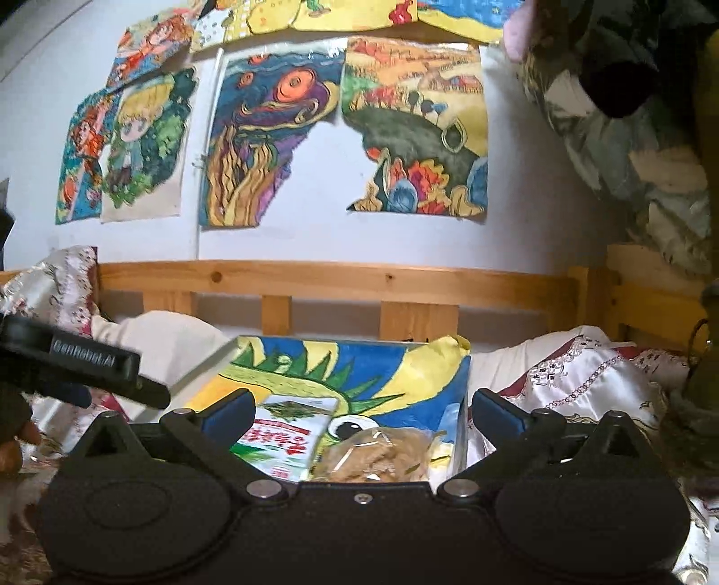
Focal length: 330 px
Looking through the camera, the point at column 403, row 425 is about 33.3 cm away.
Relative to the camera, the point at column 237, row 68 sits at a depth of 51.7 cm.
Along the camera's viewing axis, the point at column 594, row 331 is 35.1 cm out.
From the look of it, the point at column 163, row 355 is 44.2 cm from the camera.
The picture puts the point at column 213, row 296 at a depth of 53.6 cm.
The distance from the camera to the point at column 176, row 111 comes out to 54.0 cm.
